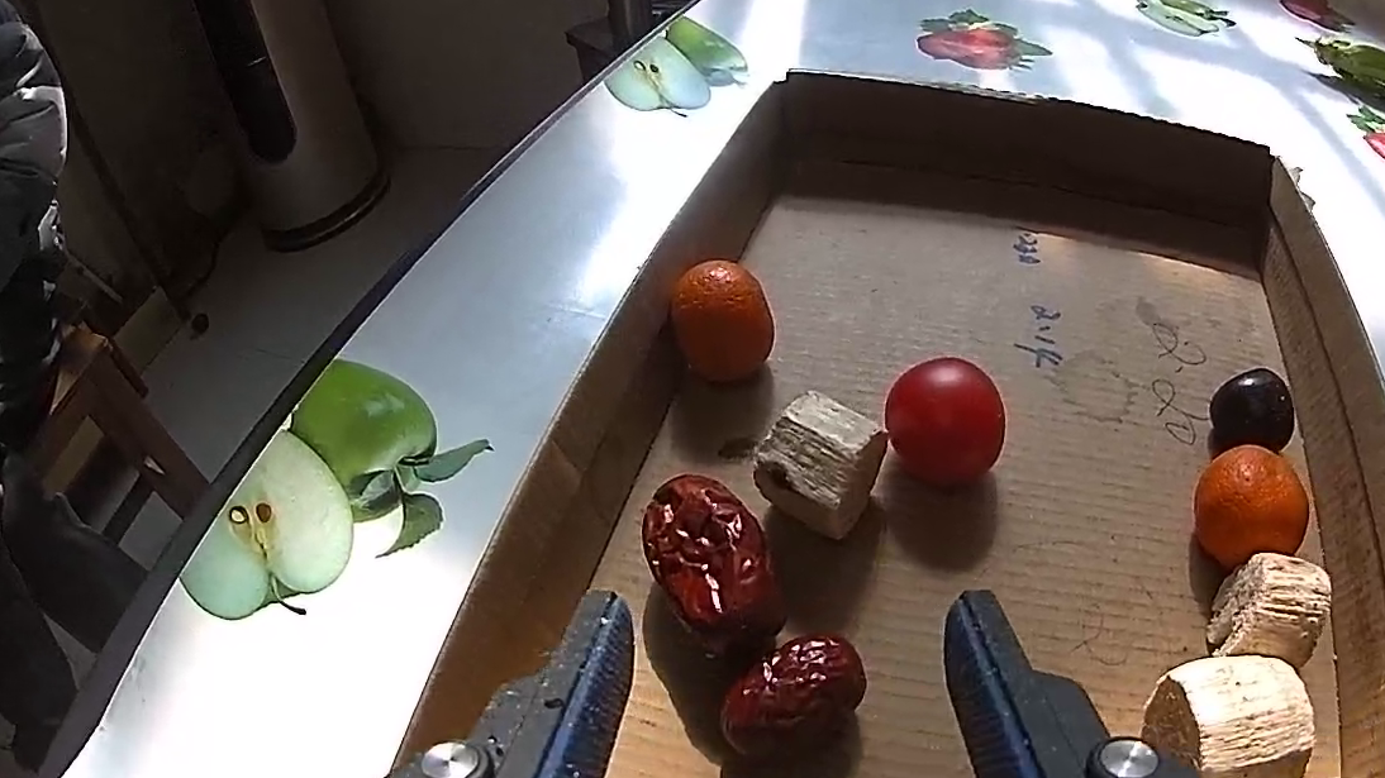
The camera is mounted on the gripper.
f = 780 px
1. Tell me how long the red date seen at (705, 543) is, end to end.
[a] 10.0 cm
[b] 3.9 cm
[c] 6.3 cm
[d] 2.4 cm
b
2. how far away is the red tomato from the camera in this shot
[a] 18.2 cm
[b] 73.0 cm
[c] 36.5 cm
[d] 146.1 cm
a
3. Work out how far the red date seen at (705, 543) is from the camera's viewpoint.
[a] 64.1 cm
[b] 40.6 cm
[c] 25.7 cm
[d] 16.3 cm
d
